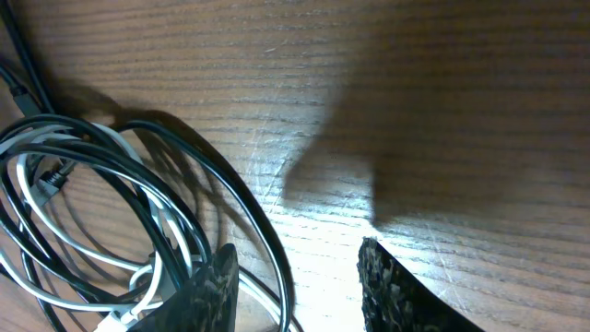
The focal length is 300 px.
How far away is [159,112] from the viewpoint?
12.1 cm

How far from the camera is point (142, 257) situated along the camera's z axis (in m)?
0.152

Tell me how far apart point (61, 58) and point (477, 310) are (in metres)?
0.194

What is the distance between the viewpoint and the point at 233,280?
0.094 metres

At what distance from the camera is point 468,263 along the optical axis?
9.9 centimetres

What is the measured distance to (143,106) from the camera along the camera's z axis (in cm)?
12.3

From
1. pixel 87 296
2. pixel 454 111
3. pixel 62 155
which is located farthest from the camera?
pixel 87 296

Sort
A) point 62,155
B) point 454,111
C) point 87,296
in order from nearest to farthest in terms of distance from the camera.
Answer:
point 454,111 → point 62,155 → point 87,296

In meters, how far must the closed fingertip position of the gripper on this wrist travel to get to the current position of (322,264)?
0.026

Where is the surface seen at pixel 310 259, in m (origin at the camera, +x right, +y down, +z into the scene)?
(0.007, 0.038, 0.119)

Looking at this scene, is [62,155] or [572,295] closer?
[572,295]

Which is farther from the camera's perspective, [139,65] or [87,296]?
[87,296]

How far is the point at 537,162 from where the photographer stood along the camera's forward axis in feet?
0.276

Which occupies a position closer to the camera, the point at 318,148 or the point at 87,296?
the point at 318,148

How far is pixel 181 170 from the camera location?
12.7 centimetres

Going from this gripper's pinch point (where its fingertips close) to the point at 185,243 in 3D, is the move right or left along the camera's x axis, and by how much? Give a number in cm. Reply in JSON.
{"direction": "left", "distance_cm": 4.4}

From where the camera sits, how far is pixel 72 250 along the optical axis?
0.170 meters

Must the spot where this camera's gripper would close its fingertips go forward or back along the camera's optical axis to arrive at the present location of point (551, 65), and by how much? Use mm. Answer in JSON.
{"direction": "back", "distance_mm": 18}

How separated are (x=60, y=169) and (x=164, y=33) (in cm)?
9.1

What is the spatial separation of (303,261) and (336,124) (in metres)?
0.057

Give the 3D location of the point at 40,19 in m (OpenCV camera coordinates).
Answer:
(-0.108, -0.062, 0.127)

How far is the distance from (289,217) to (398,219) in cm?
4.0

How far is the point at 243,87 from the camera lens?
106 millimetres

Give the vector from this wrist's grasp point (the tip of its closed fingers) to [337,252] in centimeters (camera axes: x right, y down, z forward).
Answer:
(1.8, -0.2, 1.9)

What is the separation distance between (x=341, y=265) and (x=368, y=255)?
26 millimetres

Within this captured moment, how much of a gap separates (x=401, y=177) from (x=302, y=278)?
0.059m

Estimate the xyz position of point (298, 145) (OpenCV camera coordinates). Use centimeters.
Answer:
(0.2, -0.7, 10.6)
